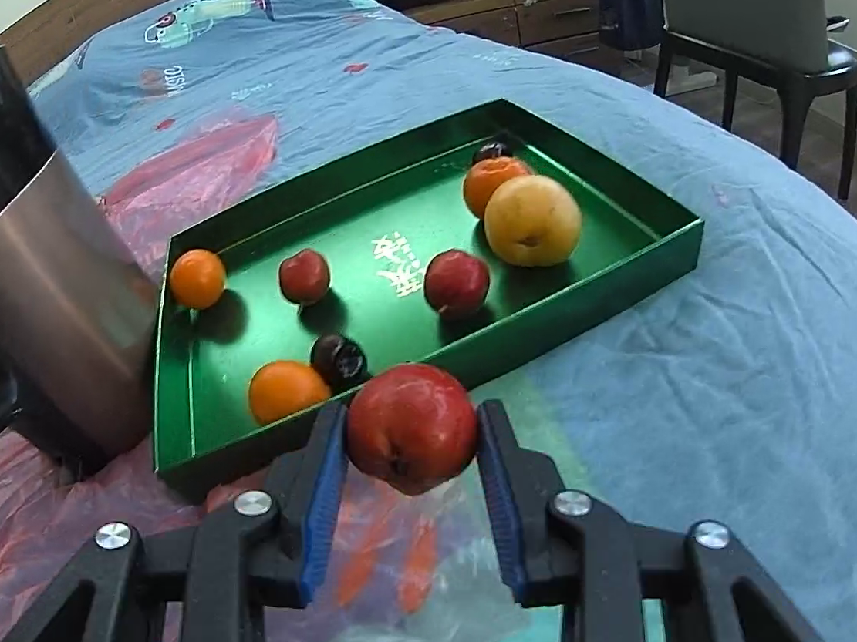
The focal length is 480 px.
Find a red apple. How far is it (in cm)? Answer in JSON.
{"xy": [411, 438], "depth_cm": 10.2}
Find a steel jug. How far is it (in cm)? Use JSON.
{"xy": [32, 267], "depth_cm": 17.8}
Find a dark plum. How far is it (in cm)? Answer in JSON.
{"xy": [340, 357], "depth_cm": 22.2}
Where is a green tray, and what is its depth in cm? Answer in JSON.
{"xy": [625, 267], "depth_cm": 20.8}
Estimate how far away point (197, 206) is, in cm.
36.8
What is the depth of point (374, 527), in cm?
16.2
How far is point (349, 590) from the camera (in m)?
0.148
